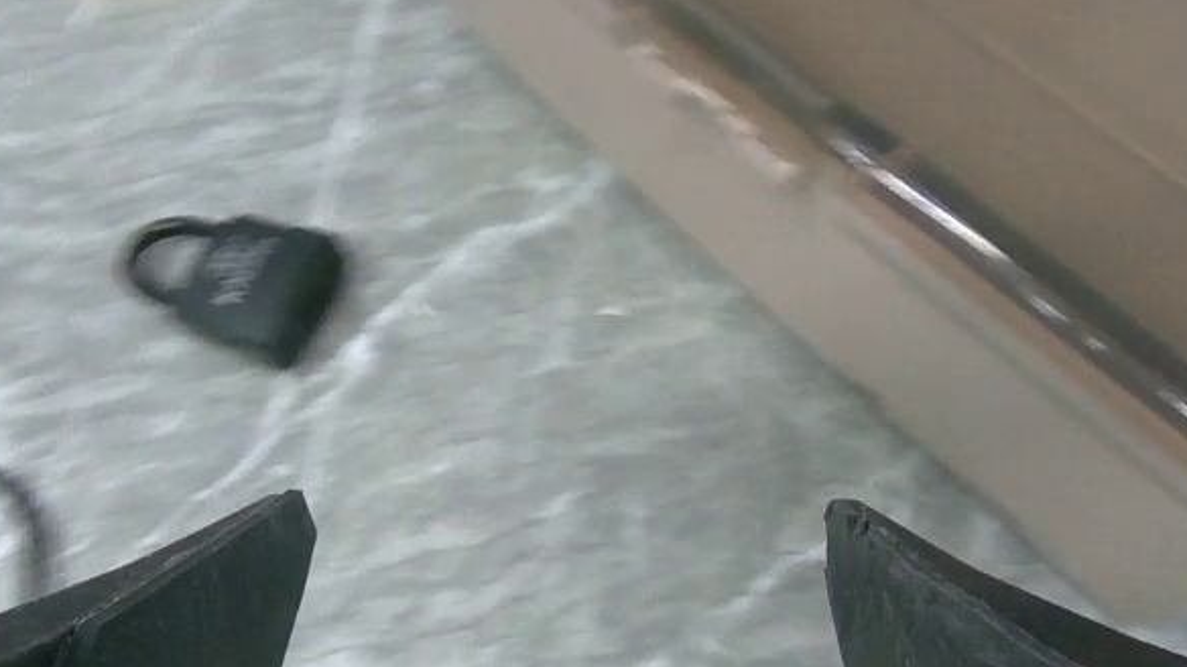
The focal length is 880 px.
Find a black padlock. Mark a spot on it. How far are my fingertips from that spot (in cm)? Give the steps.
Where the fingertips would meet: at (558, 518), depth ≈ 14.9 cm
Black padlock: at (251, 299), depth ≈ 33.5 cm
Ahead = object depth - fingertip depth = 33.5 - 14.9 = 18.6 cm
Right of the fingertips ≈ -12.4 cm
Down from the fingertips ≈ -5.9 cm
Total distance = √(ahead² + right² + down²) = √(18.6² + (-12.4)² + (-5.9)²) = 23.1 cm
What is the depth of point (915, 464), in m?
0.33
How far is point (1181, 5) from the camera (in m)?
0.17
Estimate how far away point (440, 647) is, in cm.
30.1
